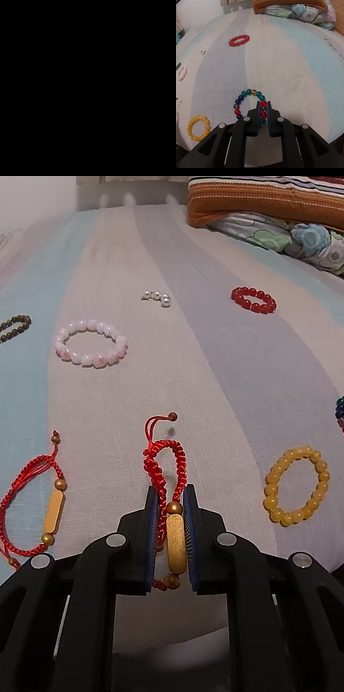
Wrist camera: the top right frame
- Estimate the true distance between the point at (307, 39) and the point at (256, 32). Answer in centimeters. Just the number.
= 21
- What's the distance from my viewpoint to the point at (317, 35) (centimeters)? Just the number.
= 26
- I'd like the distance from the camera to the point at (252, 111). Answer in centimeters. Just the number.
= 9
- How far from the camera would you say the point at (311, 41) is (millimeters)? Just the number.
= 222
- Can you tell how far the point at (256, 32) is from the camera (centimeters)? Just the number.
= 27
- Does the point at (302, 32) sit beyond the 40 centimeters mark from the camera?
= no
